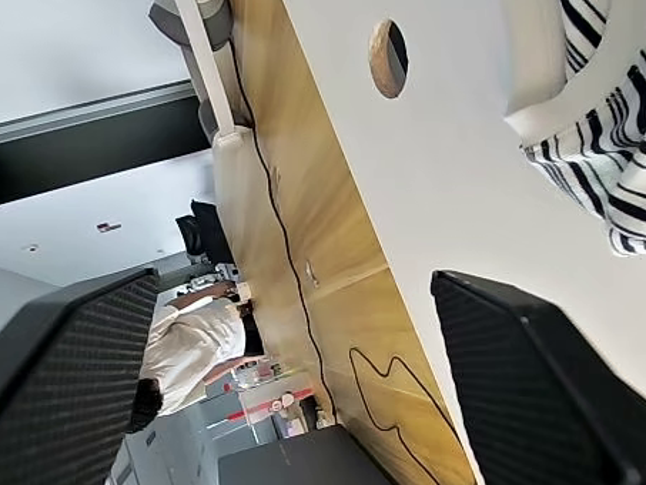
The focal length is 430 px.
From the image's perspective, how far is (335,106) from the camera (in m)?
0.38

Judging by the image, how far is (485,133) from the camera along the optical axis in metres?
0.22

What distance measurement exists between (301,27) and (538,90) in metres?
0.28

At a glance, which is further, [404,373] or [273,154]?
[273,154]

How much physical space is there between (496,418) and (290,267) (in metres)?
0.73

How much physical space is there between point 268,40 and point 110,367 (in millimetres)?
518

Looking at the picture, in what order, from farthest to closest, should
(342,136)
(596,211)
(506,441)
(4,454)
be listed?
1. (342,136)
2. (596,211)
3. (506,441)
4. (4,454)

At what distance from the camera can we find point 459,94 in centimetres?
23.0

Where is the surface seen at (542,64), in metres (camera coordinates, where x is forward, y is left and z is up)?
(0.178, -0.087, 0.070)

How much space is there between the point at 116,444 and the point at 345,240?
41.2cm

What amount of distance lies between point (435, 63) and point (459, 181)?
65 millimetres

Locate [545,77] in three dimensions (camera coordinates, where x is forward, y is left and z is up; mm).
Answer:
(178, -88, 65)

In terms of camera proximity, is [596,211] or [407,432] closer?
[596,211]

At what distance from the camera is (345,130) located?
376mm

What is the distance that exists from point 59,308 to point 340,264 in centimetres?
46.6

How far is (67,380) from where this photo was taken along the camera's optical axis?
6.3cm

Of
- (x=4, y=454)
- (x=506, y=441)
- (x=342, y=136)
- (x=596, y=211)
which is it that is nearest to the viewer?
(x=4, y=454)

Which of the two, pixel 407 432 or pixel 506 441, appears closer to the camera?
pixel 506 441

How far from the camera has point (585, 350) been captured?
0.205 ft

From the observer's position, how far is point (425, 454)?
1.473 ft

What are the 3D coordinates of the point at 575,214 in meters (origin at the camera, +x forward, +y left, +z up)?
(0.186, -0.105, 0.011)

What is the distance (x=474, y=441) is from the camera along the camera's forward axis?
85 millimetres

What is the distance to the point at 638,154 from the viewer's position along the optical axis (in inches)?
5.28
